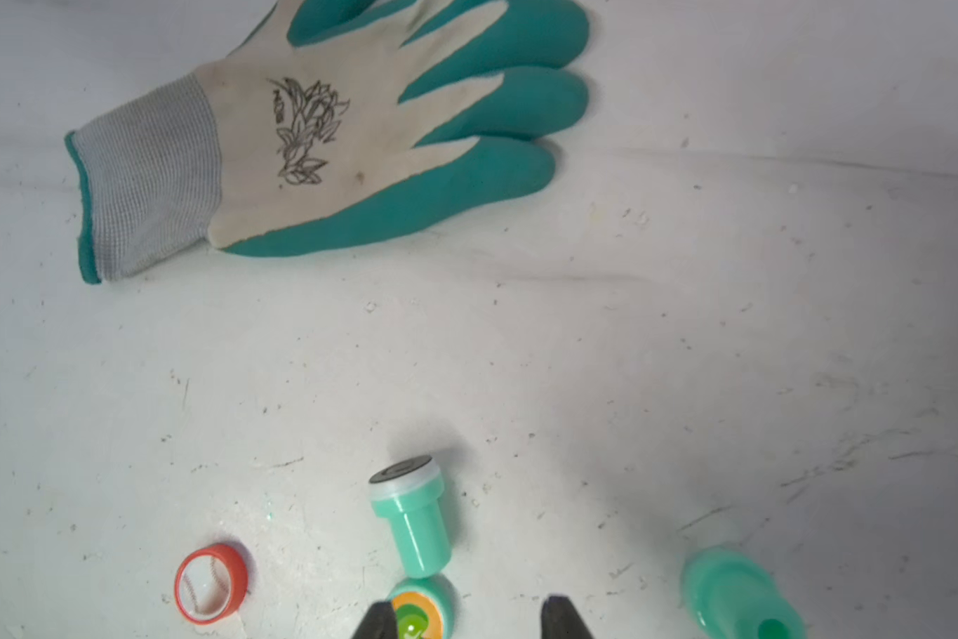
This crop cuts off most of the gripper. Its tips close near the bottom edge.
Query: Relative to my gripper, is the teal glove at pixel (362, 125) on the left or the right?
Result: Left.
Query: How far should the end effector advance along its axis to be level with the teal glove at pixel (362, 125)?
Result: 0.148 meters.
